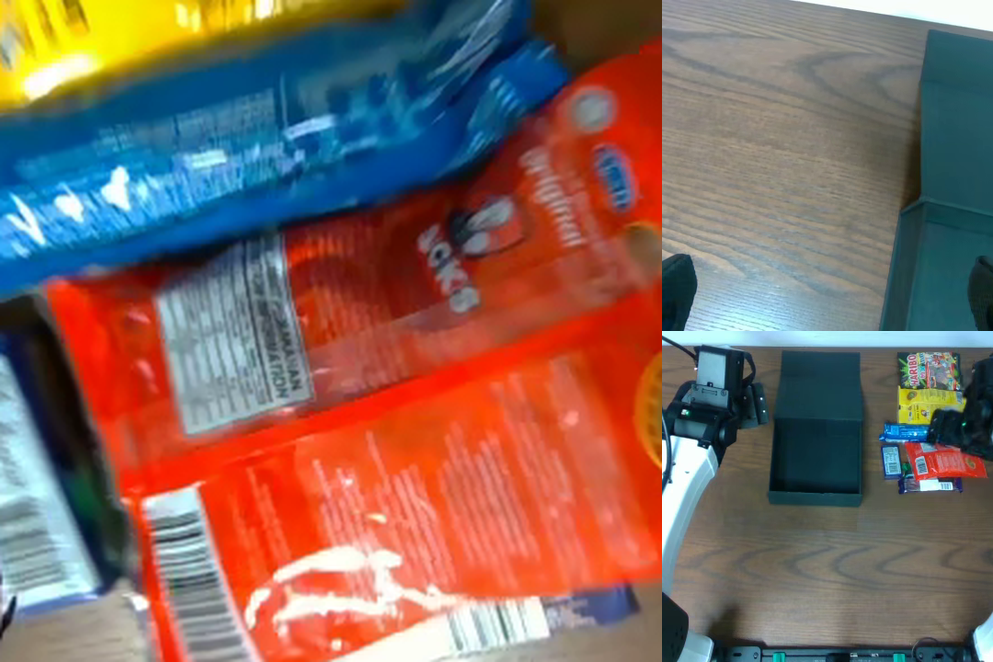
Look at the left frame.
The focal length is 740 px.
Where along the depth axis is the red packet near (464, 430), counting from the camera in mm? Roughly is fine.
Its depth is about 144 millimetres.
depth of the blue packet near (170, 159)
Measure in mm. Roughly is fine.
Roughly 146 millimetres from the viewpoint.
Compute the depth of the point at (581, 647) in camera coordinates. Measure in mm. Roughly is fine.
About 200 millimetres.
